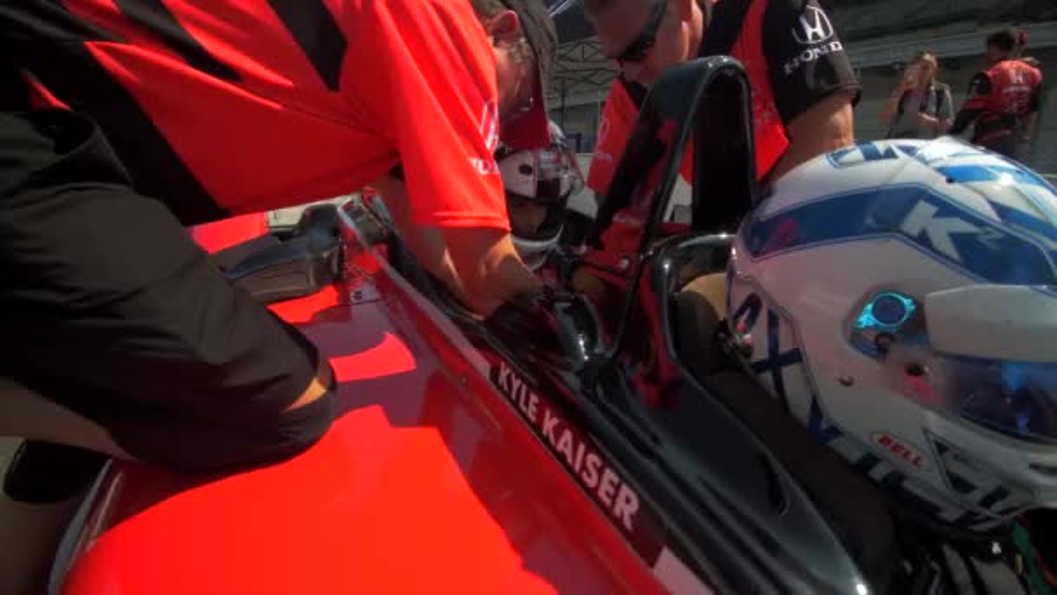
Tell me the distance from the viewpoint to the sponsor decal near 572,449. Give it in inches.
36.0 inches
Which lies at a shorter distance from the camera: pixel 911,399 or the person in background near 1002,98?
pixel 911,399
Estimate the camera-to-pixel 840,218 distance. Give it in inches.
31.4 inches
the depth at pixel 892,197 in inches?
30.5 inches
